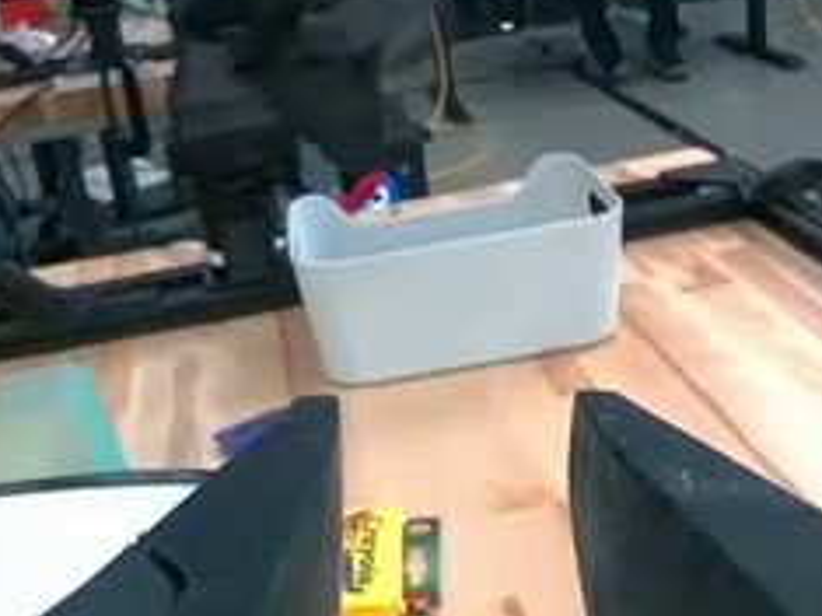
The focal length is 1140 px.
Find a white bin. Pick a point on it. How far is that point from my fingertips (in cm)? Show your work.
Where the fingertips would meet: at (475, 459), depth ≈ 10.9 cm
White bin: at (480, 285), depth ≈ 65.4 cm
Ahead = object depth - fingertip depth = 65.4 - 10.9 = 54.5 cm
Right of the fingertips ≈ 5.6 cm
Down from the fingertips ≈ -0.7 cm
Total distance = √(ahead² + right² + down²) = √(54.5² + 5.6² + (-0.7)²) = 54.8 cm
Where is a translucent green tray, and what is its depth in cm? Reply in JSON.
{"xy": [19, 428], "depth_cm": 65.4}
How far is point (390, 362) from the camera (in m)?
0.660
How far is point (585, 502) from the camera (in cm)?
10.1
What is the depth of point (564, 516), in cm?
52.0
